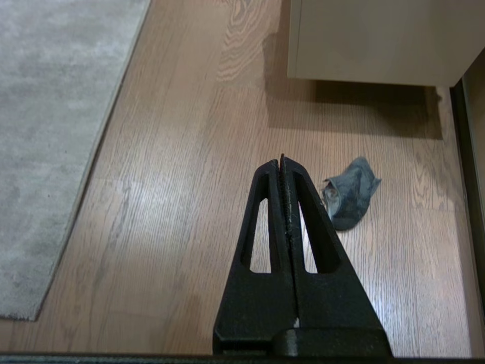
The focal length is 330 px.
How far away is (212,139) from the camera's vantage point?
0.837 m

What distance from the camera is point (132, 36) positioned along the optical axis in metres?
0.999

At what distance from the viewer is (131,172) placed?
2.687 ft

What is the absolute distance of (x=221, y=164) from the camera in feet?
2.646

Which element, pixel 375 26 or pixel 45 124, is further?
pixel 45 124

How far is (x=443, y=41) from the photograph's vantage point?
0.623 meters

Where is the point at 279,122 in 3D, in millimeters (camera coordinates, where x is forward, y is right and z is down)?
(842, 94, -157)

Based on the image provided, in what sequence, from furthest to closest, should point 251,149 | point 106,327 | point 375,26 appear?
1. point 251,149
2. point 106,327
3. point 375,26

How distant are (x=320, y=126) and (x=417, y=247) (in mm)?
365

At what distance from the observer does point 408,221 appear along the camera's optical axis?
71.5 cm

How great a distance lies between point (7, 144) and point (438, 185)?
1098mm

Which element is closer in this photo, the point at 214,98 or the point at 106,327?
the point at 106,327

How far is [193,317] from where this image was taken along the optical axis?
2.214 feet

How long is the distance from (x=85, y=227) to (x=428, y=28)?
842 mm

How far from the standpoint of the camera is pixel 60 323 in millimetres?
694

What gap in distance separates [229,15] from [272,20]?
0.138 m

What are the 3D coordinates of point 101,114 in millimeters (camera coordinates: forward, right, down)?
(889, -385, -184)

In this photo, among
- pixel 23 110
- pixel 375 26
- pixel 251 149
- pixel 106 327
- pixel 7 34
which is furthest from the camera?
pixel 7 34

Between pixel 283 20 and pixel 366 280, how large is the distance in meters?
0.784

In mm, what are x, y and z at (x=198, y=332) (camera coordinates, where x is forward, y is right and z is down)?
(663, -92, 304)

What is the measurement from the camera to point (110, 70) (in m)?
0.952

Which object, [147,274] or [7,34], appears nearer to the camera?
[147,274]

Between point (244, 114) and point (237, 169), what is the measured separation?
162 mm
